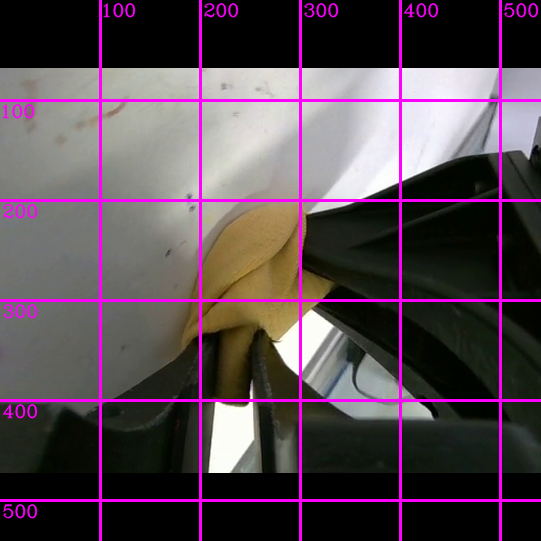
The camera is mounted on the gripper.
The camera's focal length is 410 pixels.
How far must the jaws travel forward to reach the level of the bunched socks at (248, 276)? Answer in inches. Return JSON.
{"value_in": 0.2}
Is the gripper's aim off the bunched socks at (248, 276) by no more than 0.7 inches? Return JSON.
{"value": false}
